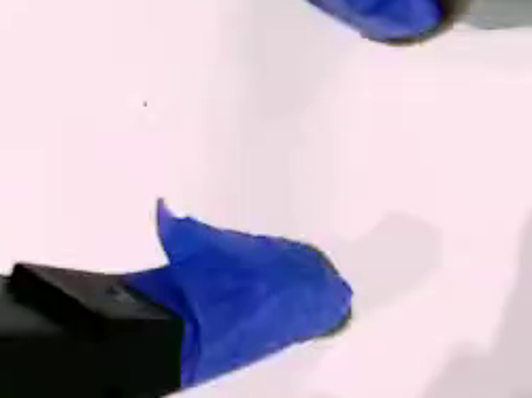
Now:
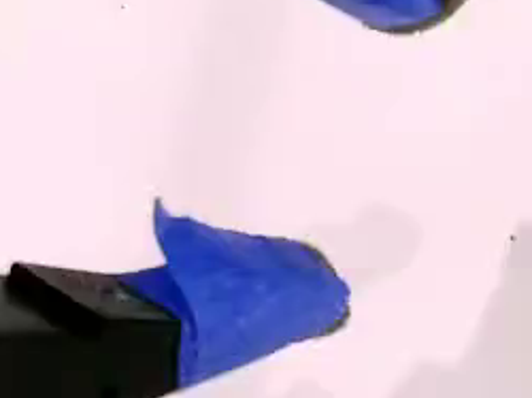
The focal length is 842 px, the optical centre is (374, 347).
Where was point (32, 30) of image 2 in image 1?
[50, 142]
